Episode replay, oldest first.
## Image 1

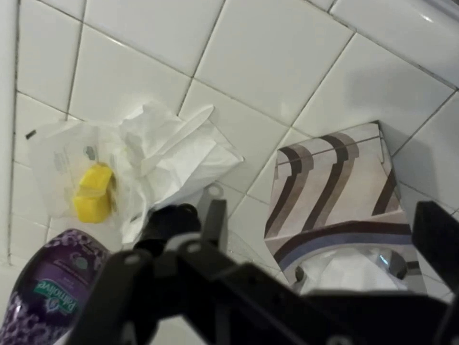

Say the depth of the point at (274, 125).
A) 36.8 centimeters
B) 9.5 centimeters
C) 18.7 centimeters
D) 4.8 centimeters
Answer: A
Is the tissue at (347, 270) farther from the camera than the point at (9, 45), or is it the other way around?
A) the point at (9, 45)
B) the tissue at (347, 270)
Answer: A
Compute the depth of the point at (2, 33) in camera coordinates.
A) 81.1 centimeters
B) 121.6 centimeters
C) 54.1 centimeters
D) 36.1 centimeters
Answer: D
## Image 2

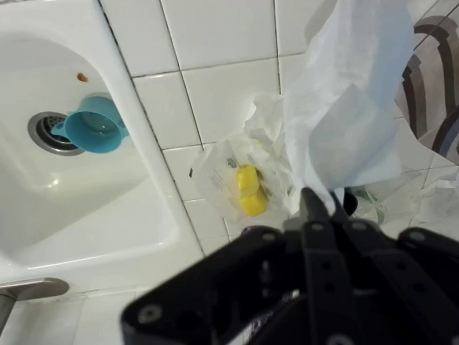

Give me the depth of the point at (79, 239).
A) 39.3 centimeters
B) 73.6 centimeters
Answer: B
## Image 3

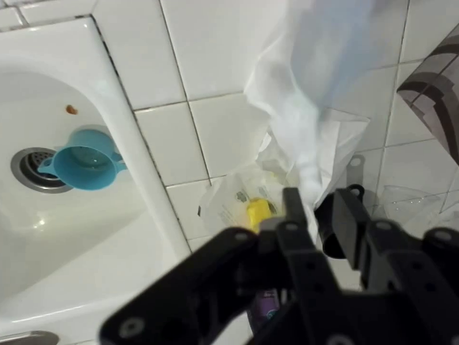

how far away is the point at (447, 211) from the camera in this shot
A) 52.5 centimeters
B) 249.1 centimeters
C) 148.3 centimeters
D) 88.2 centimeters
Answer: A
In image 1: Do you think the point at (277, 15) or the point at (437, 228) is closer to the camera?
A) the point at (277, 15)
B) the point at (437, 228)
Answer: B
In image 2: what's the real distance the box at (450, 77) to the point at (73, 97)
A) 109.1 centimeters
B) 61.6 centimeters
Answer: B
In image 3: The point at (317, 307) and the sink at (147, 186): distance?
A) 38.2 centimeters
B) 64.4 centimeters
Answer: A
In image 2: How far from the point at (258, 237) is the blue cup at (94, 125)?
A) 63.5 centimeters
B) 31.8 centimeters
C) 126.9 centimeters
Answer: A
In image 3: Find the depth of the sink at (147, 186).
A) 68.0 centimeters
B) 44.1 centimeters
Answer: B
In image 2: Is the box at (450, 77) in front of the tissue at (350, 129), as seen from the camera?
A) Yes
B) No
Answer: B
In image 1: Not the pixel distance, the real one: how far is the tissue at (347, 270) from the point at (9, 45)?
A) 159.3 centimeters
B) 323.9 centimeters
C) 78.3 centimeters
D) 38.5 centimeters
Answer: D
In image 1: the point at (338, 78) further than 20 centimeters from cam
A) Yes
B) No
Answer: A
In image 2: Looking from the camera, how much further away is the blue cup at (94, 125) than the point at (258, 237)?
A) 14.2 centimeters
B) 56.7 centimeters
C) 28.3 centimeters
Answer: B
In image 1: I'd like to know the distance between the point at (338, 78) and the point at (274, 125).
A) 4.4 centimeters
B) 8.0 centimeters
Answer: B
